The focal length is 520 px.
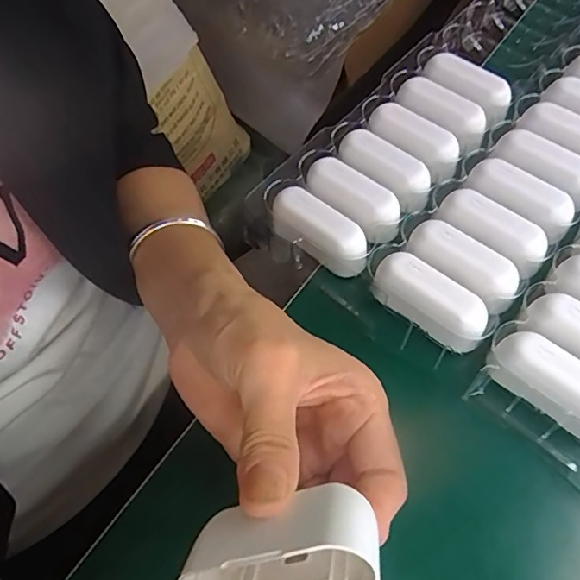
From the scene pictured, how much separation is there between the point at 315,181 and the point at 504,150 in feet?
0.384

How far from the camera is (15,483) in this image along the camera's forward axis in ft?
1.004

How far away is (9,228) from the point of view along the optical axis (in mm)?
242

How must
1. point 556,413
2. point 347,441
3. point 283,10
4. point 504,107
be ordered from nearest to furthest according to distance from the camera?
point 347,441 < point 556,413 < point 504,107 < point 283,10

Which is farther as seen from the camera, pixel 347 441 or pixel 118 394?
pixel 118 394

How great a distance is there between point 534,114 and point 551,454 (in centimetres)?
20.9

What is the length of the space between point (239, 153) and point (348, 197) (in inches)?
29.76

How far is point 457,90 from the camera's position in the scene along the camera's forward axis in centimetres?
34.5

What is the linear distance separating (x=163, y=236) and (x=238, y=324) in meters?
0.114

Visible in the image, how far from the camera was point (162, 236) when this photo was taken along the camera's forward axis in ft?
0.973

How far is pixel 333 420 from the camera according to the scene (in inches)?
8.23

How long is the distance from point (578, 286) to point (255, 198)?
0.182 meters

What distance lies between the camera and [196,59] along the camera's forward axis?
870 mm

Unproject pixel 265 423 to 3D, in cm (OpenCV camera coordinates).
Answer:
(-0.9, 4.7, 18.0)

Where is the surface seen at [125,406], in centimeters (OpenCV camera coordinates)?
(-11.3, 8.0, 35.3)

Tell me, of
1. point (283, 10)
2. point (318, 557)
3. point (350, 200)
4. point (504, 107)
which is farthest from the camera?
point (283, 10)

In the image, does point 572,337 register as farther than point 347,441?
Yes

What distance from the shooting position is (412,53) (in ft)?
1.187

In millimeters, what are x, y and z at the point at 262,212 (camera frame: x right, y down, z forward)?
(-16, -46, 309)

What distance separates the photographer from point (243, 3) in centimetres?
89.8

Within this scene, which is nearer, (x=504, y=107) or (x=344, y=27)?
(x=504, y=107)

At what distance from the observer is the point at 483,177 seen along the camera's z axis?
30.5cm
